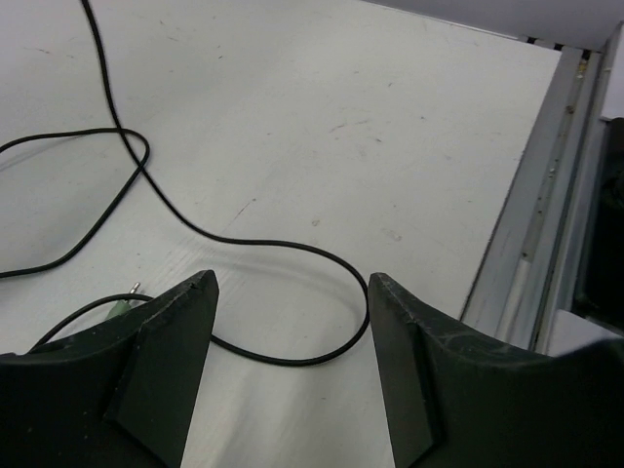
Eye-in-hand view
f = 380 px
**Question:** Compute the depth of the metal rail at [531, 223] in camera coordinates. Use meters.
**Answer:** 0.268 m

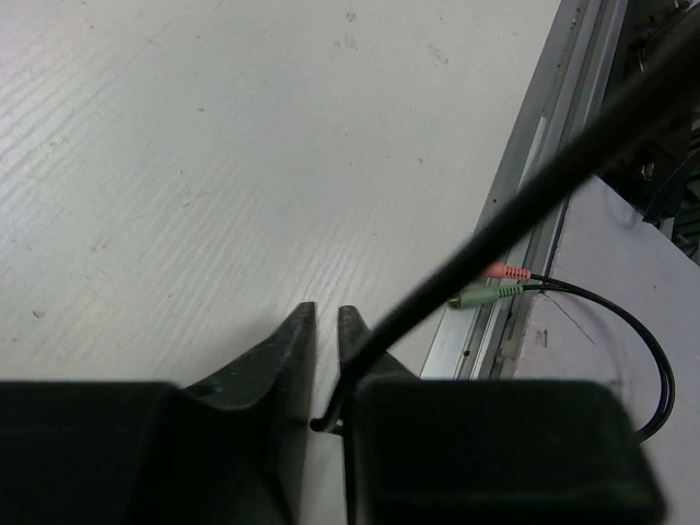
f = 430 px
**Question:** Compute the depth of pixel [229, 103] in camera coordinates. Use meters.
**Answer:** 0.179 m

